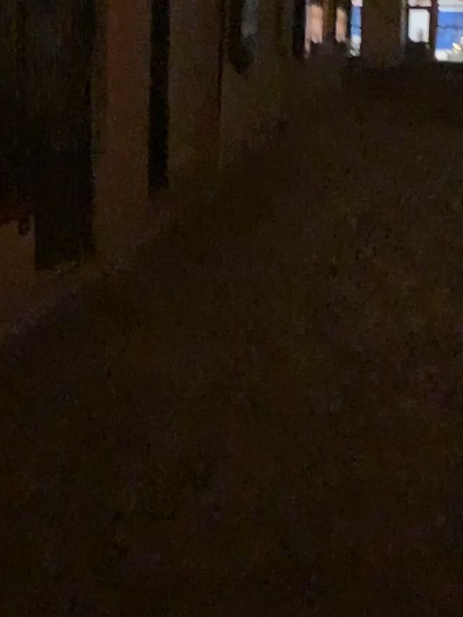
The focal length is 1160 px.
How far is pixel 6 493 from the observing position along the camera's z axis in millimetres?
3541

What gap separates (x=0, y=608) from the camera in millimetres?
2954

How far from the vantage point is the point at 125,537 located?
11.0ft

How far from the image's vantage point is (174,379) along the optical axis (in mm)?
4555

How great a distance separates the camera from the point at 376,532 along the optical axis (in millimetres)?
3392

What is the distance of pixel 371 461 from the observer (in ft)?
12.7

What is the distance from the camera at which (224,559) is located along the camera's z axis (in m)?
3.24
